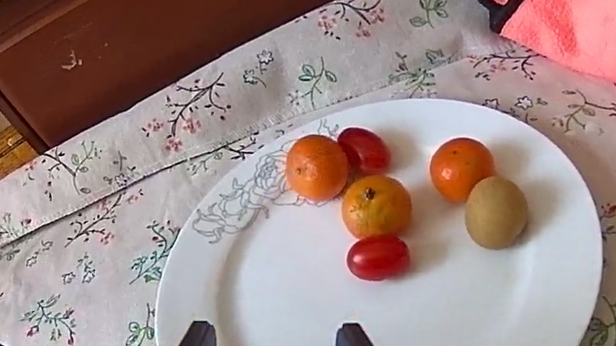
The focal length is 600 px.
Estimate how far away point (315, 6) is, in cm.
37.6
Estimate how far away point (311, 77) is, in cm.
36.5
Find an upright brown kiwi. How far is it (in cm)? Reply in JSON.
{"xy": [496, 212], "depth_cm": 23.2}
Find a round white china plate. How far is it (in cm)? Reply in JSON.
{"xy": [545, 307], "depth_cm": 21.1}
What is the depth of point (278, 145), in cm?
33.5
